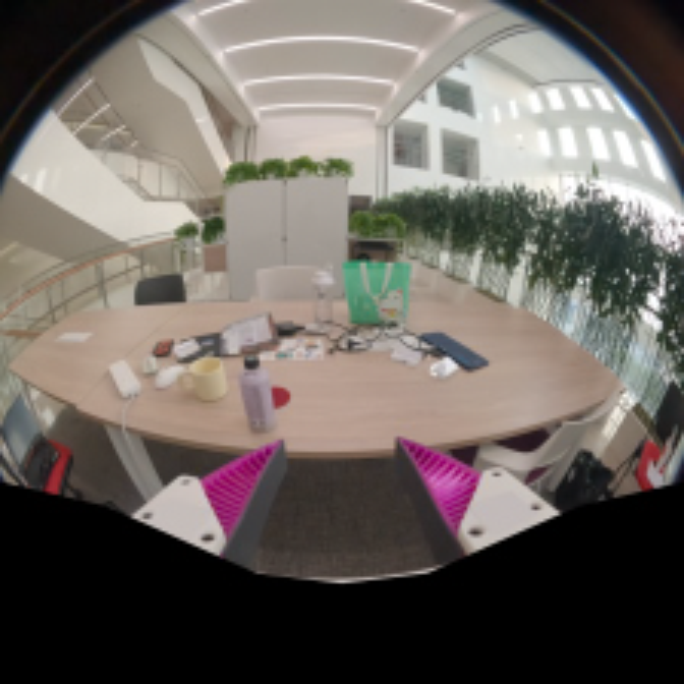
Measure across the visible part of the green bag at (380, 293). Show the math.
True size ≈ 25.0 cm
Edge pixels: (346, 293), (407, 293)
Size in pixels = 407 − 346 = 61 px
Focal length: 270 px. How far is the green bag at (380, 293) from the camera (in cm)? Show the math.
Distance = focal length × true size ÷ size in pixels = 270 × 25.0 ÷ 61 = 110.7 cm
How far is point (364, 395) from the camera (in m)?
0.678
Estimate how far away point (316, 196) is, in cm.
295.0
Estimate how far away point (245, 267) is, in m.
3.259
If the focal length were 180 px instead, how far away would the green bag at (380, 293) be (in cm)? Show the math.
Distance = focal length × true size ÷ size in pixels = 180 × 25.0 ÷ 61 = 73.8 cm
